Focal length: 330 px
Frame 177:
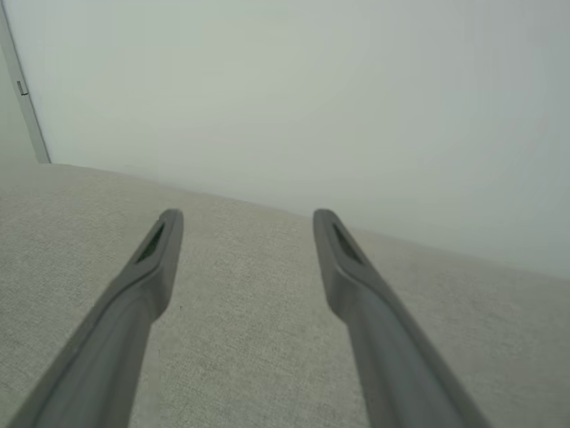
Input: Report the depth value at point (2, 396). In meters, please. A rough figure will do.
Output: 0.21 metres.
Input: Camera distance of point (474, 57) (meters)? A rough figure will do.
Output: 0.45 metres.
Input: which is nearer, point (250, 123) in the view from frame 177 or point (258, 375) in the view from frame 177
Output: Point (258, 375) in the view from frame 177.
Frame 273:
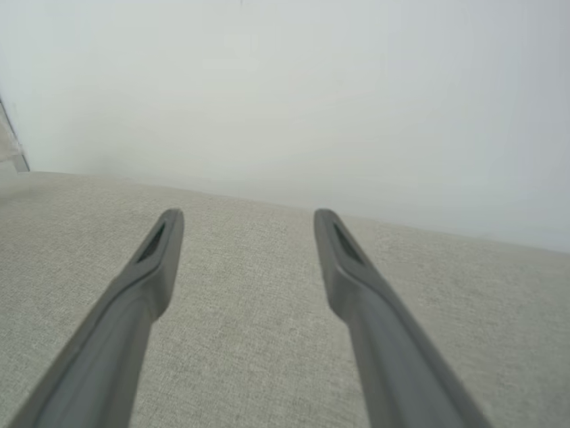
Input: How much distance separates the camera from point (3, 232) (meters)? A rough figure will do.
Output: 0.37 metres.
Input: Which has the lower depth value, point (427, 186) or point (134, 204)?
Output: Point (134, 204).
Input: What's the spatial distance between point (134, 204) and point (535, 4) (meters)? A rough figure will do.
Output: 0.55 metres.
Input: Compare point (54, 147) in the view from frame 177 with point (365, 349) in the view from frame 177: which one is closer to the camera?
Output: Point (365, 349) in the view from frame 177.
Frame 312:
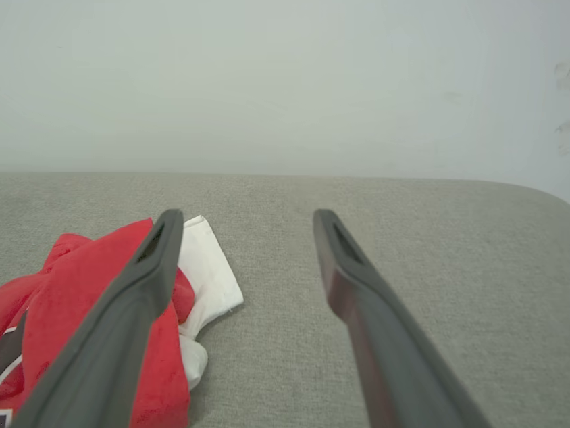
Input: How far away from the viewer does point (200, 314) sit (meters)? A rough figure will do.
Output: 0.24 metres.
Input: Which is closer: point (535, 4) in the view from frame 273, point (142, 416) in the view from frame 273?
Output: Point (142, 416) in the view from frame 273.
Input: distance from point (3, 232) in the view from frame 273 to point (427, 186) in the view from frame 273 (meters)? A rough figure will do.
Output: 0.60 metres.
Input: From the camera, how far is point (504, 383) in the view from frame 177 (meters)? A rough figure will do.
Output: 0.26 metres.
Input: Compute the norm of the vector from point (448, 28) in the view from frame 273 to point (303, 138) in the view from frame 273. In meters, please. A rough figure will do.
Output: 0.24 metres.
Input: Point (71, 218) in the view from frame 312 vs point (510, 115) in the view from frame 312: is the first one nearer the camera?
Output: Yes.
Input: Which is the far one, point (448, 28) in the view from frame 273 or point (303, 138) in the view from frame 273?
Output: Point (303, 138) in the view from frame 273.
